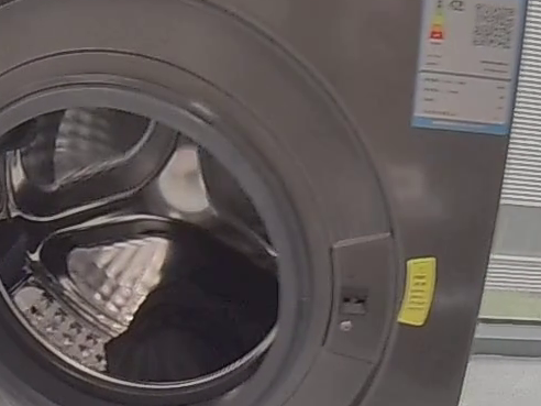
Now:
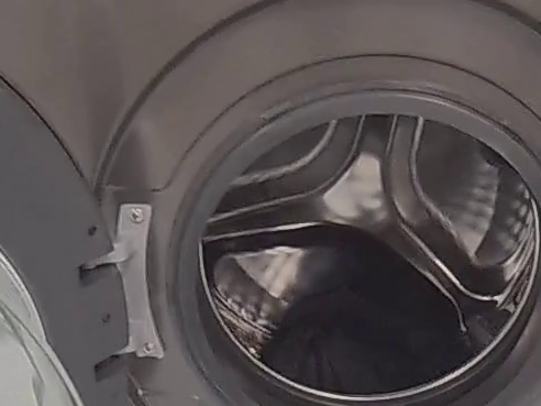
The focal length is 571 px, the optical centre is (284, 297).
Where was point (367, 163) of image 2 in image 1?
[186, 159]
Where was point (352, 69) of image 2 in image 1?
[49, 68]
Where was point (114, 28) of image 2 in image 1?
out of view
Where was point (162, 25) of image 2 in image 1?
out of view
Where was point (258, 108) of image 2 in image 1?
out of view
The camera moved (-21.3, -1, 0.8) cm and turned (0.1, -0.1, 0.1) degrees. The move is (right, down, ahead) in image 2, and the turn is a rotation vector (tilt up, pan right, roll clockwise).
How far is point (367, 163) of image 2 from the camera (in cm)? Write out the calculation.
In image 1: (186, 159)
Lens distortion: small
With the camera's turn undone = (186, 159) rotated by (-0.1, 0.1, -0.1) degrees = (187, 160)
Disparity in x = 187 − 367 = -180 px
Pixels from centre = 187 − 284 = -97 px
Depth = (focal length × move right − pixels from centre × move ahead) / disparity = (571 × (-21.3) − (-97) × 0.8) / (-180) = (-12162.3 − (-77.6)) / (-180) = -12084.7 / (-180) = 67.1 cm
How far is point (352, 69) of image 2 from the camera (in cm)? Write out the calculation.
In image 1: (49, 68)
Lens distortion: too large to triangulate
Estimated depth ≈ 36.5 cm
